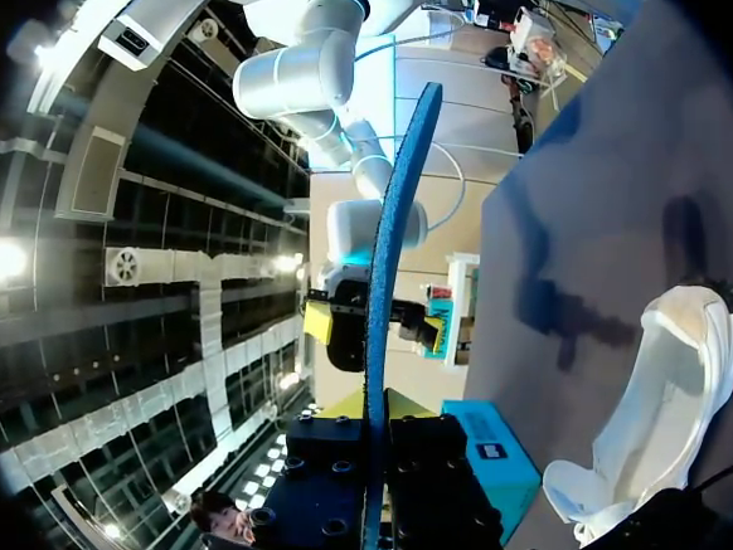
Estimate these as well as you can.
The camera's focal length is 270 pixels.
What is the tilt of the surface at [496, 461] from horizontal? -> 89°
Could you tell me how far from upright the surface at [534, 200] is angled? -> 90°
